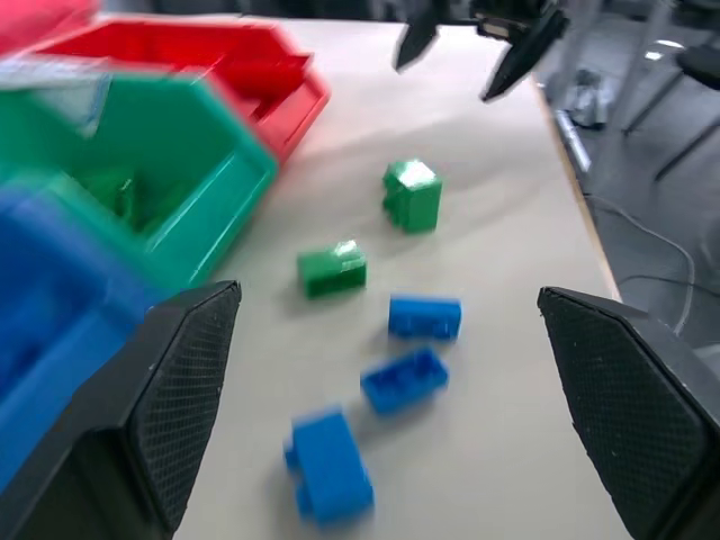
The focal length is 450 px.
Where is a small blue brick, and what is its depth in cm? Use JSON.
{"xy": [403, 383], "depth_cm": 18.0}
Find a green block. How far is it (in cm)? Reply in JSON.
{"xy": [335, 269], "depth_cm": 22.7}
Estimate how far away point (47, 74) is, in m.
0.254
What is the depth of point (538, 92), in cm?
43.4
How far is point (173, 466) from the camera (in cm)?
6.6
